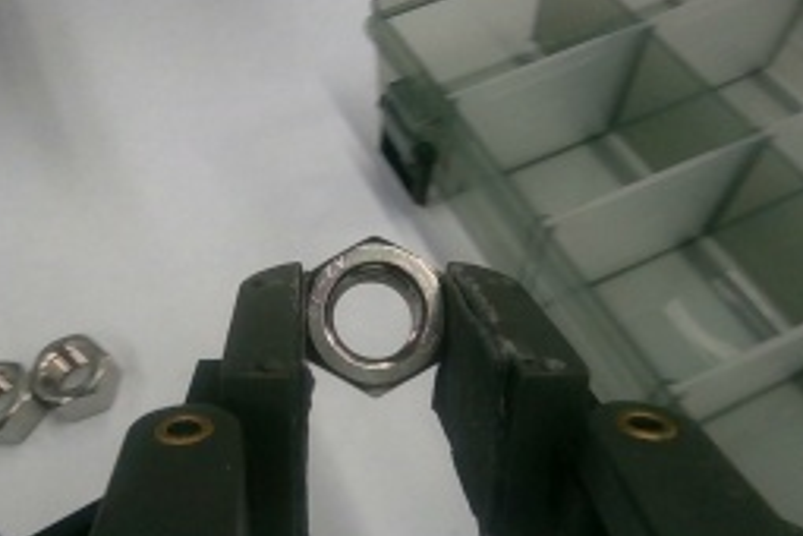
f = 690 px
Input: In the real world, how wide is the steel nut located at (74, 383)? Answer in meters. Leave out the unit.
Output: 0.023
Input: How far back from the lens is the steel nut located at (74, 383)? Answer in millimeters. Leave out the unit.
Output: 186
